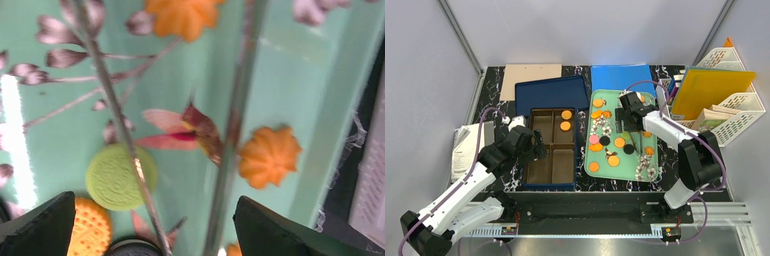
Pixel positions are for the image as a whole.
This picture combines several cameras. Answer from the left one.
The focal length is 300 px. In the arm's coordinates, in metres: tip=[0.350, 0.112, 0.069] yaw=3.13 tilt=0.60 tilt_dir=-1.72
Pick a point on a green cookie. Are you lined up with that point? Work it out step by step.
Green cookie: at (111, 177)
Going straight down, the gripper lands at: (146, 177)
Gap right in the image ≈ -0.022 m
Gap up in the image ≈ 0.002 m
Image right, in the arm's axes = (cos(yaw), sin(yaw)) = (cos(3.13), sin(3.13)) = (-1.000, 0.012)
Image up, in the arm's axes = (-sin(yaw), cos(yaw)) = (-0.012, -1.000)
Move = gap right × image right + gap up × image up = -0.022 × (-1.000, 0.012) + 0.002 × (-0.012, -1.000) = (0.022, -0.002) m
New position = tip + move = (0.350, 0.112) + (0.022, -0.002) = (0.372, 0.110) m
Length of the move = √(0.022² + (-0.002)²) = 0.022 m
Lined up (within 0.02 m)? 0.022 ≥ 0.02, so no
